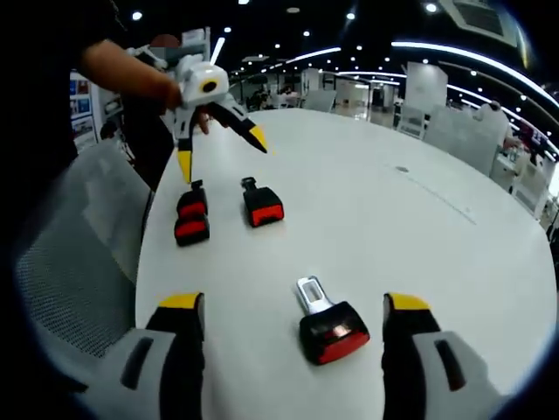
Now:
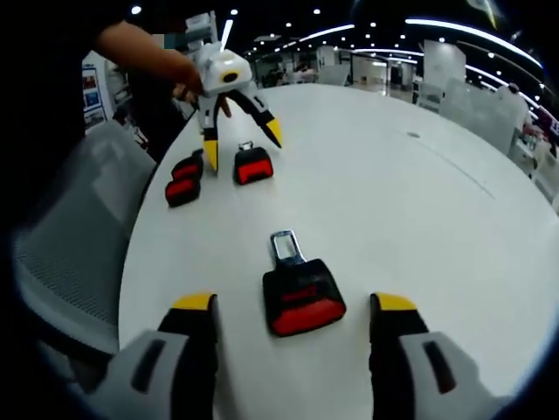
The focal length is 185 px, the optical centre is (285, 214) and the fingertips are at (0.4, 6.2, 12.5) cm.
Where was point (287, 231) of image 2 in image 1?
[312, 277]
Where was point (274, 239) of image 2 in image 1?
[300, 285]
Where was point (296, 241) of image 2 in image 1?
[321, 286]
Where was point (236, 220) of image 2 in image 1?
[255, 265]
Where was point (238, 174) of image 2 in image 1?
[252, 217]
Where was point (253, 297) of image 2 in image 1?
[288, 336]
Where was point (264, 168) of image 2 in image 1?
[276, 212]
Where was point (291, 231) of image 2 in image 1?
[315, 277]
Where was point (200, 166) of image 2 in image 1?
[205, 203]
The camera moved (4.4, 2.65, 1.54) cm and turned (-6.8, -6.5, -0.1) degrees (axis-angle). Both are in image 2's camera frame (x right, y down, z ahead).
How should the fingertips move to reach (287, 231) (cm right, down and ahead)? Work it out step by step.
In image 1: (312, 277)
Lens distortion: small
Corrected for the turn = (312, 277) rotated by (6.8, 6.5, 0.1) degrees = (333, 255)
Shift in x = 333 - 287 = 46 px
Pixels from centre = 333 - 285 = 48 px
Depth = (focal length * move right - pixels from centre * move ahead) / shift = (185 * 4.4 - 48 * 1.54) / 46 = (814 - 73.92) / 46 = 740.08 / 46 = 16.1 cm
Right of the camera = (x - centre x) * depth / focal length = (287 - 285) * 16.1 / 185 = 0.2 cm
Down from the camera = (y - centre y) * depth / focal length = (231 - 214) * 16.1 / 185 = 1.5 cm
Offset = (right, down, depth) - fingertips = (0.2, 1.5, 16.1) - (0.4, 6.2, 12.5) = (-0.2, -4.7, 3.6) cm
Is that point where the fingertips would close? no
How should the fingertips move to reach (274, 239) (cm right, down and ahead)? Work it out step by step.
In image 1: (300, 285)
Lens distortion: small
Corrected for the turn = (300, 285) rotated by (6.8, 6.5, 0.1) degrees = (320, 262)
Shift in x = 320 - 274 = 46 px
Pixels from centre = 320 - 285 = 35 px
Depth = (focal length * move right - pixels from centre * move ahead) / shift = (185 * 4.4 - 35 * 1.54) / 46 = (814 - 53.9) / 46 = 760.1 / 46 = 16.5 cm
Right of the camera = (x - centre x) * depth / focal length = (274 - 285) * 16.5 / 185 = -1.0 cm
Down from the camera = (y - centre y) * depth / focal length = (239 - 214) * 16.5 / 185 = 2.2 cm
Offset = (right, down, depth) - fingertips = (-1.0, 2.2, 16.5) - (0.4, 6.2, 12.5) = (-1.4, -4.0, 4.0) cm
Is that point where the fingertips would close? no
